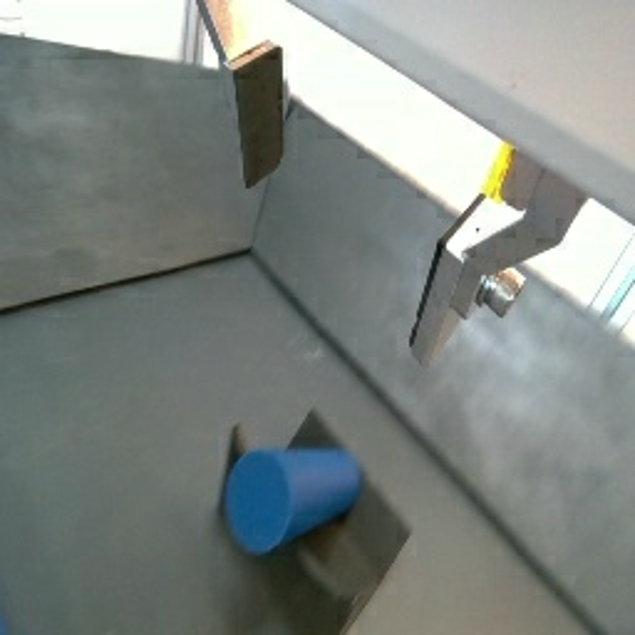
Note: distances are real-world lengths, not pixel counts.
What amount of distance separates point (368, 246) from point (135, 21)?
707mm

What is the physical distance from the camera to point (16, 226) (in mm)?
388

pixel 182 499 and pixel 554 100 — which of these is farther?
pixel 182 499

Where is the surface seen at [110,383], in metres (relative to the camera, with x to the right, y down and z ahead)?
(-0.191, 0.045, 0.369)

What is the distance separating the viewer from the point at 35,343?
14.61 inches

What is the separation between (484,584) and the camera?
0.350 meters

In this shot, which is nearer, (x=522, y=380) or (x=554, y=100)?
(x=554, y=100)

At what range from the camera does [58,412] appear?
332 mm

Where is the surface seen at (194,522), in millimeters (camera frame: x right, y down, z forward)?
(-92, 121, 308)

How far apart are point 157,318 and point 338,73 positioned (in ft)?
1.556

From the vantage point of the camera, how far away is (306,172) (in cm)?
60.1

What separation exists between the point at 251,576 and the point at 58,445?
0.580 ft

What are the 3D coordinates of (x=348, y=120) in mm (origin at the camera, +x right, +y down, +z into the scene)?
(67, -262, 676)

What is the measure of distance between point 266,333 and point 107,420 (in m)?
0.199

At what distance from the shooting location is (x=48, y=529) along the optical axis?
27.3 cm

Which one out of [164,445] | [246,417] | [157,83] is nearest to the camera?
[164,445]

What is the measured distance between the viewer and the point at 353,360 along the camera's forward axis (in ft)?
1.606

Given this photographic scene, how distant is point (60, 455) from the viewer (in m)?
0.310

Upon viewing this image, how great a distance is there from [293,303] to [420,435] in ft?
0.701

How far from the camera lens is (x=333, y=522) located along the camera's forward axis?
1.105 ft

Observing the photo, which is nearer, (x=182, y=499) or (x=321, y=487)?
(x=321, y=487)

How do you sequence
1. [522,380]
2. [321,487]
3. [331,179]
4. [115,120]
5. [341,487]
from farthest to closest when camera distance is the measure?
[331,179] > [115,120] > [522,380] > [341,487] > [321,487]

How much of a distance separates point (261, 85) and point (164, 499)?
0.270 meters
